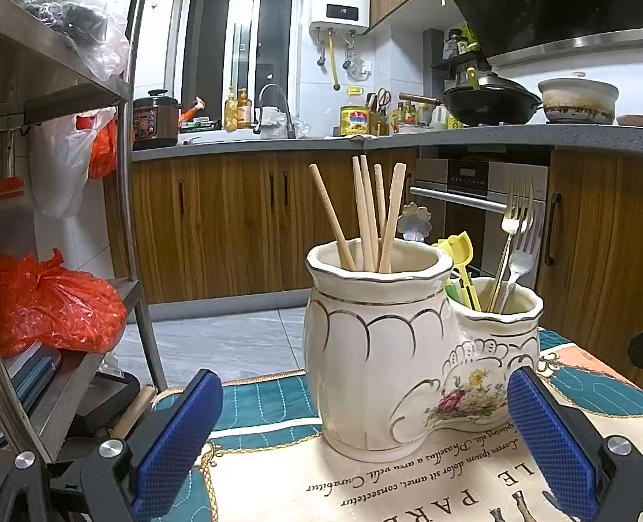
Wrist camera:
**So how far away from us is the patterned cloth seen at <309, 503> in this picture?
(A) 0.3 meters
(B) 0.1 meters
(C) 0.2 meters**
C

**is the spot at <179, 268> further away than 3 meters from cam
(A) Yes
(B) No**
B

**What's the camera depth reading for the holder seen at <384, 359>?
(A) 0.3 meters
(B) 0.1 meters
(C) 0.2 meters**
C

**Depth of the spot at <249, 331> from the viewer?
(A) 2.9 meters
(B) 1.5 meters
(C) 0.8 meters**
B

**Between the holder seen at <384, 359> and the patterned cloth seen at <309, 503>, how far is it?
(A) 0.2 meters
(B) 0.3 meters
(C) 0.1 meters
(D) 0.5 meters**
C

**I'm wondering how far the spot at <249, 331> is from the spot at <155, 153>.
(A) 1.5 meters
(B) 0.3 meters
(C) 0.9 meters
(D) 0.5 meters**
C

**camera to the spot at <354, 388> distance pls
(A) 0.2 meters
(B) 0.1 meters**
A

**Along the viewing direction, how far away is the spot at <239, 338>?
(A) 3.1 meters
(B) 1.4 meters**
B

